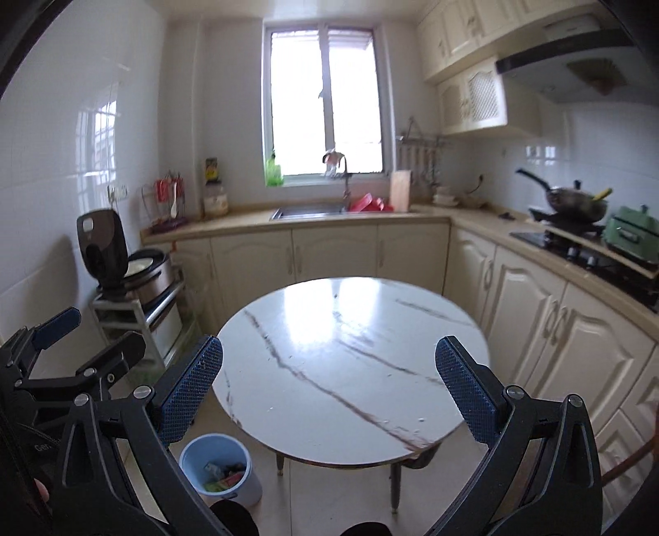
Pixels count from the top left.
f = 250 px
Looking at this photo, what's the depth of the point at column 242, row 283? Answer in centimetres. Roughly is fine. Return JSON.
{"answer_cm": 126}

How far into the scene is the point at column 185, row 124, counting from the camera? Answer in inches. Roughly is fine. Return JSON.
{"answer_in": 50}

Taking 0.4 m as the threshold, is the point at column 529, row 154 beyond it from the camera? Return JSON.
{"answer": true}

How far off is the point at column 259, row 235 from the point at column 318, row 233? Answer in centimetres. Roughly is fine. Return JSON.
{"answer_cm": 28}

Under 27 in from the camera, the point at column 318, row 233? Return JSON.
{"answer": false}

